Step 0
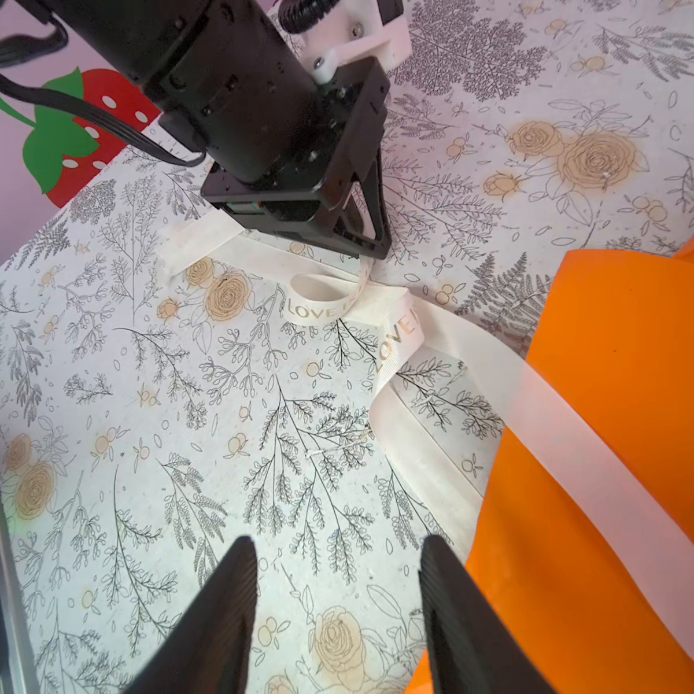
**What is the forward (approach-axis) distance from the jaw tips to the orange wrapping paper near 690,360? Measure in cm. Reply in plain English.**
7.7 cm or so.

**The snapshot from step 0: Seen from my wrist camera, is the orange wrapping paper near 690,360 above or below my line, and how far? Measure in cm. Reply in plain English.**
Offset is 0.7 cm up.

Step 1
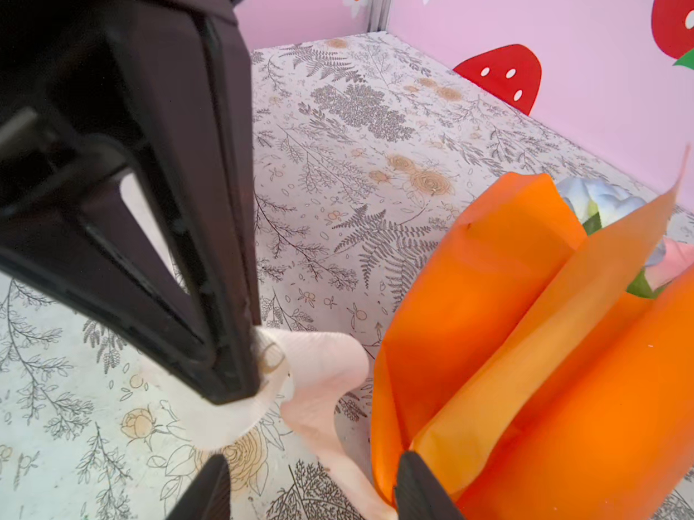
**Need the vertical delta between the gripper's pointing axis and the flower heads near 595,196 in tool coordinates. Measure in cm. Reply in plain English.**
I'd say 0.3 cm up.

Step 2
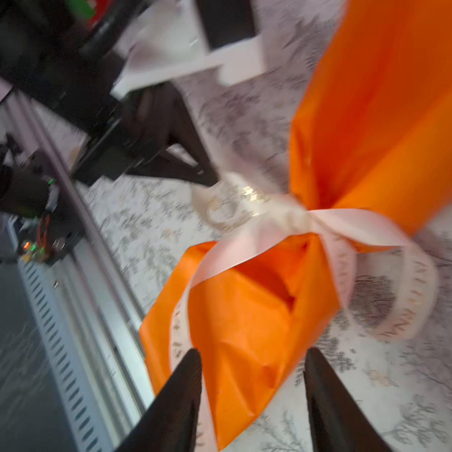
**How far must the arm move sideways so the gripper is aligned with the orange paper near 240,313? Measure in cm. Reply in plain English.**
Close to 0.8 cm left.

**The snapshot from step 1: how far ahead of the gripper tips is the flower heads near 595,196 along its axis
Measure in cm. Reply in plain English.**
Approx. 20.4 cm.

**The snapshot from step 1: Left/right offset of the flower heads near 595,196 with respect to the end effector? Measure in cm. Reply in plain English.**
Roughly 21.3 cm right.

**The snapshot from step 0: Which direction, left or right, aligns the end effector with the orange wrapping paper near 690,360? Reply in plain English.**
That's right.

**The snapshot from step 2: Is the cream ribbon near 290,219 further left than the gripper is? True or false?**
false

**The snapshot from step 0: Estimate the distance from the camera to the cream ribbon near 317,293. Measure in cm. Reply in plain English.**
Estimated at 27.6 cm.

